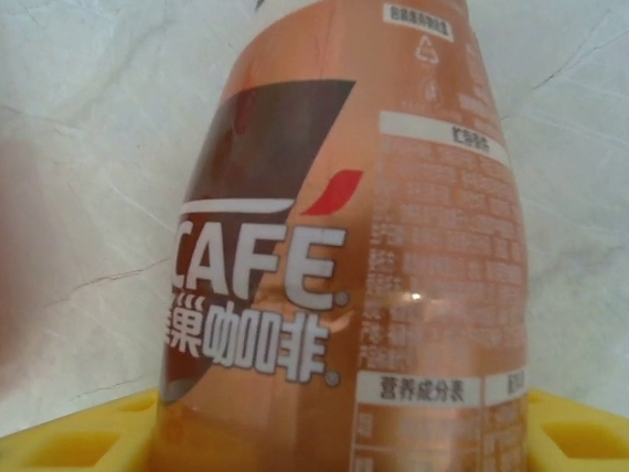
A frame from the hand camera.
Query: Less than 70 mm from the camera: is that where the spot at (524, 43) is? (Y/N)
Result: N
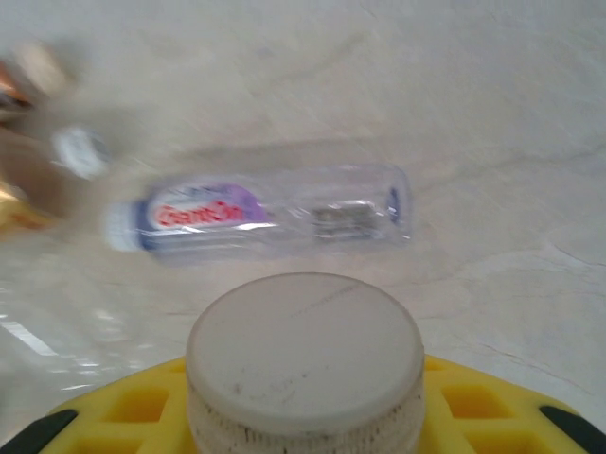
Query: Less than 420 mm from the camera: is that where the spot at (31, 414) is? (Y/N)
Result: Y
